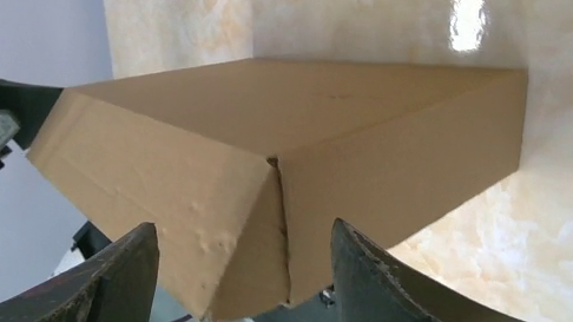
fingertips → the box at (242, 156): 2.7 centimeters
